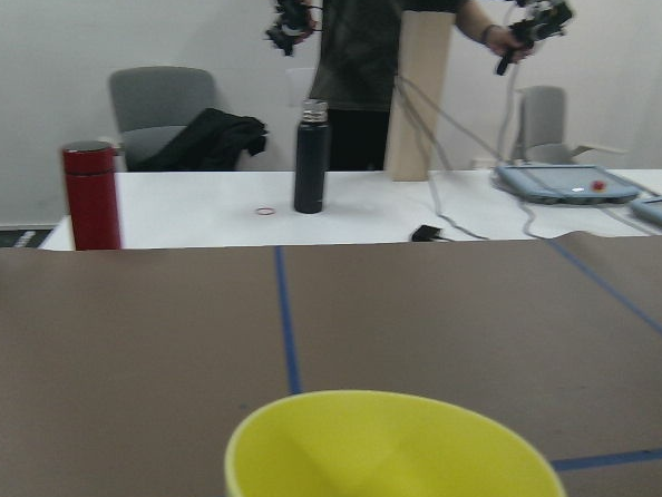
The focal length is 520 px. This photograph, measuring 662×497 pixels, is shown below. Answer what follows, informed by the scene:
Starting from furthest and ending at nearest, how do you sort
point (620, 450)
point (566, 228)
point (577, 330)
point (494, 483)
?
point (566, 228) > point (577, 330) > point (620, 450) > point (494, 483)

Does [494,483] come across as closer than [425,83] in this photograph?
Yes

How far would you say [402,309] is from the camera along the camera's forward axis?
581mm

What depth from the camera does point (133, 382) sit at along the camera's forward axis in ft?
1.478

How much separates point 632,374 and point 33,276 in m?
0.652

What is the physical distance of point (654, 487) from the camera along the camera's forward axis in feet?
1.235

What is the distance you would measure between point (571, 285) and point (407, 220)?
363 mm

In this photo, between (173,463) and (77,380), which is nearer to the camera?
(173,463)

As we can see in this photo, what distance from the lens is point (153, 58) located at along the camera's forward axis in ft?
5.617

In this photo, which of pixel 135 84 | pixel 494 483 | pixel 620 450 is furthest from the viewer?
pixel 135 84

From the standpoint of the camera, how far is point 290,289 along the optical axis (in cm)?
60.7

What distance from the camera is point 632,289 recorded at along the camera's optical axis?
0.649 m

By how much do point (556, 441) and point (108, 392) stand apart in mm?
373

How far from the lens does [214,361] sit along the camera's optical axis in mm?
483

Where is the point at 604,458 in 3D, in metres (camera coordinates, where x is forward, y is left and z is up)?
(0.399, -0.213, -0.164)

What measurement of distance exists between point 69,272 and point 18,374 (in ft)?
0.620

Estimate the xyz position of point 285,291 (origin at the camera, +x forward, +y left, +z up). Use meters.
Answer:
(0.604, 0.053, -0.050)

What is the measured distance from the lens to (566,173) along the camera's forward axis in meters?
1.226

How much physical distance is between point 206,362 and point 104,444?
11.5 cm

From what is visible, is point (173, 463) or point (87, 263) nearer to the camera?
point (173, 463)

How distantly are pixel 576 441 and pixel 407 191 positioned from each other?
2.408 feet

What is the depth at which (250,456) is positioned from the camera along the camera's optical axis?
0.137m

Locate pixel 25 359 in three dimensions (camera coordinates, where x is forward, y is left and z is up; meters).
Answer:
(0.471, 0.280, -0.102)
